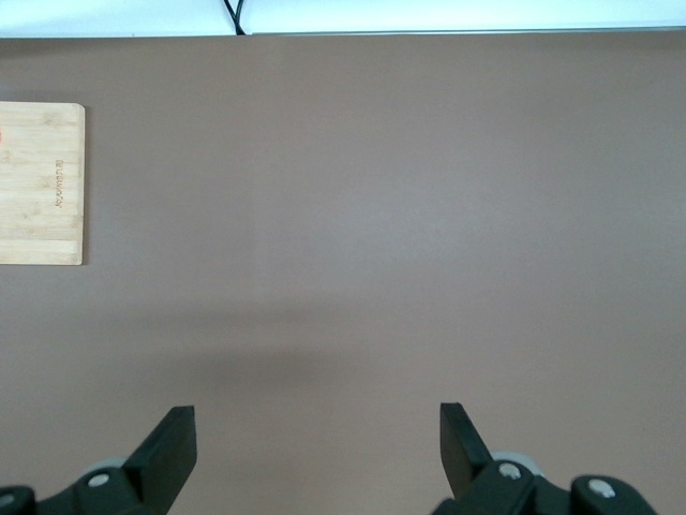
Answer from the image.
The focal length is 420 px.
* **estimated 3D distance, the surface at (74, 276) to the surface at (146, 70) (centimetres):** 33
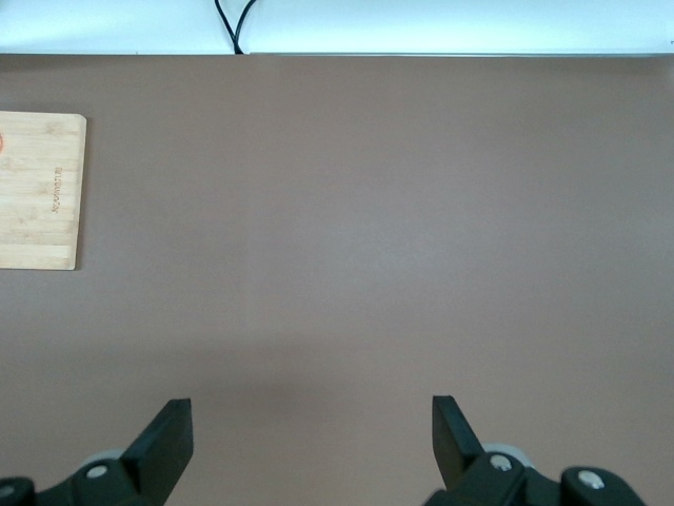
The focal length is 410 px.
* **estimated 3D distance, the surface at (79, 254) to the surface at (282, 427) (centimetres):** 40
